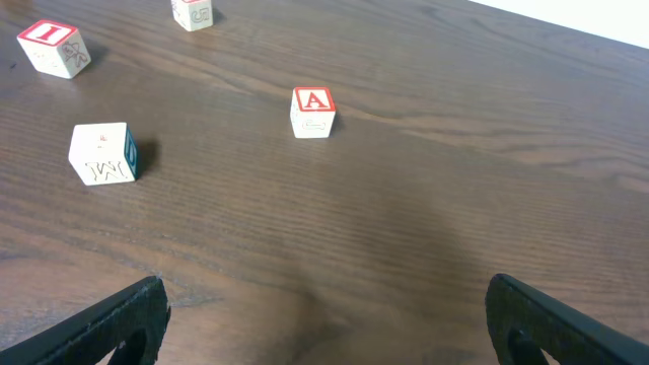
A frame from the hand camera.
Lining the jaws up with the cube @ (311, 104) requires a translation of 0.3 inches to the left and 0.7 inches up.
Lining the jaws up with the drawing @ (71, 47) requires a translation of 8.0 inches to the left and 2.4 inches up.
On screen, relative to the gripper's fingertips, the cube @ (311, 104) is higher.
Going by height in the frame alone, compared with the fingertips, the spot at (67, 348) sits lower.
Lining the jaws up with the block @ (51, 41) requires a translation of 8.2 inches to the left and 2.6 inches up.
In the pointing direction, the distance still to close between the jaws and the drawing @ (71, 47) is 8.2 inches.
